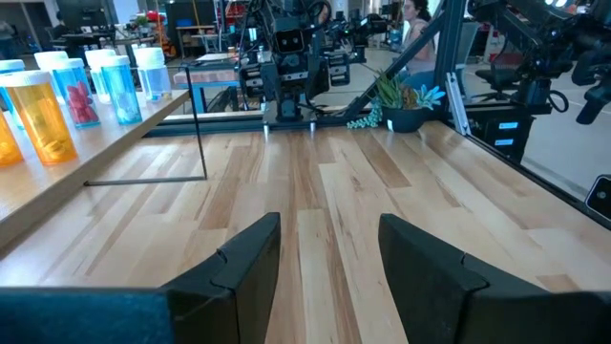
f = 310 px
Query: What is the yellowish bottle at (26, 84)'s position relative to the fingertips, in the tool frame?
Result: 19.3 cm to the left / 4.2 cm up / 11.0 cm forward.
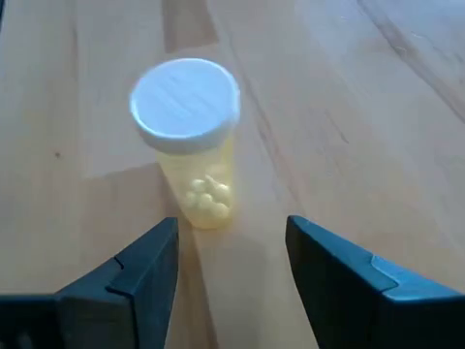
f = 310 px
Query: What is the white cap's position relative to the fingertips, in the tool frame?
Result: 1.6 cm to the left / 4.7 cm up / 1.9 cm back.
